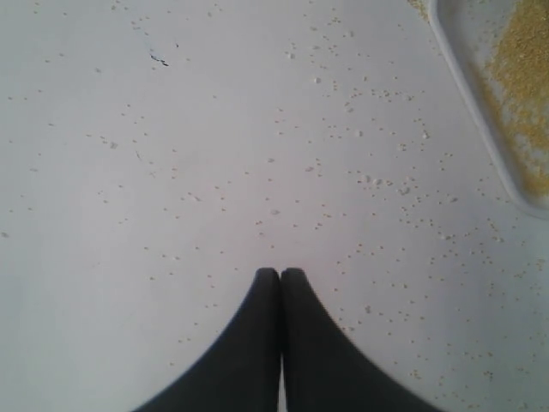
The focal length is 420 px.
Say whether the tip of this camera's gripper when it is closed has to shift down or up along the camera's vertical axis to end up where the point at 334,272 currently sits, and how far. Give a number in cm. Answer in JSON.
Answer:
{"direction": "down", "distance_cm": 2.9}

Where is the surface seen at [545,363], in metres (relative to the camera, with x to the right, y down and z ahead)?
(0.197, 0.128, 0.308)

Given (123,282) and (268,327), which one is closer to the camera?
(268,327)

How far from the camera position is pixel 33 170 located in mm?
292

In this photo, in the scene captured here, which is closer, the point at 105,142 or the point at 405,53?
the point at 105,142

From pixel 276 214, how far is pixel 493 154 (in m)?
0.166

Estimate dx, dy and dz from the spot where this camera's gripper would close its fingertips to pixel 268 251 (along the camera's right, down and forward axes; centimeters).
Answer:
(-0.5, 1.4, 18.0)

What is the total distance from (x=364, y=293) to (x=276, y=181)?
0.102 metres

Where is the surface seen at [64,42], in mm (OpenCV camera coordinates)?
(-147, -102, 301)

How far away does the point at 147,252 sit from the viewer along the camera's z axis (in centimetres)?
29.3

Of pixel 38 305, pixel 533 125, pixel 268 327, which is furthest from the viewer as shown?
pixel 533 125

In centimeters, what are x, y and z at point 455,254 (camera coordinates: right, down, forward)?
(13.2, 4.9, 30.9)

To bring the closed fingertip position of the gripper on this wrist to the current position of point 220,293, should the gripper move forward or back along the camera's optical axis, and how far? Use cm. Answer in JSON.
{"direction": "forward", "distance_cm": 17.5}

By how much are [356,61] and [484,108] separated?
10.1cm

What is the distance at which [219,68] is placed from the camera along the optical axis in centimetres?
30.8

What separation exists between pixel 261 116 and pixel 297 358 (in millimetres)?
246

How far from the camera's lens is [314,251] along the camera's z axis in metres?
0.302

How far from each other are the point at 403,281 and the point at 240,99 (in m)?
0.177

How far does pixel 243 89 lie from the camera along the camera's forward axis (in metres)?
0.308

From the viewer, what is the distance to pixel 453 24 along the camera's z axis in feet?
1.052

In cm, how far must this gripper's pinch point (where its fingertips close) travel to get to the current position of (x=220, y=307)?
18.6

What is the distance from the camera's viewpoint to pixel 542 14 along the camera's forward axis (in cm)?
31.8

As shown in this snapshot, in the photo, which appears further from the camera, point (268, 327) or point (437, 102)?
point (437, 102)

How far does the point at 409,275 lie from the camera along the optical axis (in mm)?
306

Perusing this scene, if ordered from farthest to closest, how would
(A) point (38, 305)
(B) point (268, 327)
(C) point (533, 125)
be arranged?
(C) point (533, 125), (A) point (38, 305), (B) point (268, 327)

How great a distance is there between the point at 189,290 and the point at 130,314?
0.042 metres

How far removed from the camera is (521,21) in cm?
32.1
